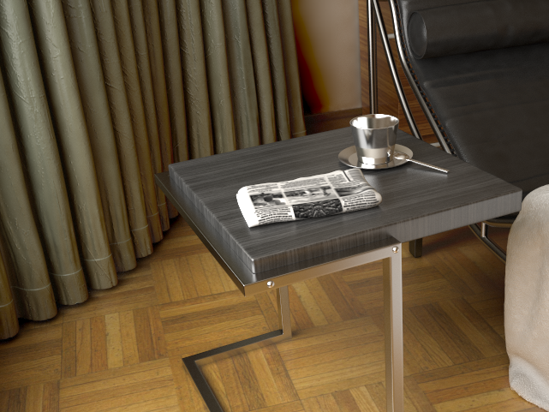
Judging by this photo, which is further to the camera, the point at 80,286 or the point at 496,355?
the point at 80,286

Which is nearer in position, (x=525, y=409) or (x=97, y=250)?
(x=525, y=409)

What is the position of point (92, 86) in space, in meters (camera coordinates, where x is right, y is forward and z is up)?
(-0.49, 2.02, 0.32)

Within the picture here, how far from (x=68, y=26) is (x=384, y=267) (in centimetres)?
114

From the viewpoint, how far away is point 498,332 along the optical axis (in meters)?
1.84

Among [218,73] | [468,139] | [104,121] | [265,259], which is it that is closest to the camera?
[265,259]

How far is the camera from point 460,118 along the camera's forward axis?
195 centimetres

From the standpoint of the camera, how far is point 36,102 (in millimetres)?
1868

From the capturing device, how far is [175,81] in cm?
247

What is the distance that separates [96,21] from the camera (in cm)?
203

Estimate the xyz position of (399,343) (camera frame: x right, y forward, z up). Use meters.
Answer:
(0.22, 1.32, -0.24)

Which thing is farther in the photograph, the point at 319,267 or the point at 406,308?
the point at 406,308

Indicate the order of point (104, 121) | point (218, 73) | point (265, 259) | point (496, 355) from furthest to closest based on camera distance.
point (218, 73)
point (104, 121)
point (496, 355)
point (265, 259)

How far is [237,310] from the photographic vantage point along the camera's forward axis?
6.66ft

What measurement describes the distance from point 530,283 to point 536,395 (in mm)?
238

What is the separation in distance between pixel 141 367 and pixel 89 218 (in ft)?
1.54

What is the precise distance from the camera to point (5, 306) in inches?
75.7

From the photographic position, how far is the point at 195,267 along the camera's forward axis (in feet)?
7.45

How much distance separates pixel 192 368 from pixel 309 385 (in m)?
0.28

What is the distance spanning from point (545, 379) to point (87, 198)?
122cm

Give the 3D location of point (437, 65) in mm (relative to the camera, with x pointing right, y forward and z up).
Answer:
(447, 2069, 386)

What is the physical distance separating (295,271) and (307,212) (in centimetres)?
14

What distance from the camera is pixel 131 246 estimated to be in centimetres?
223
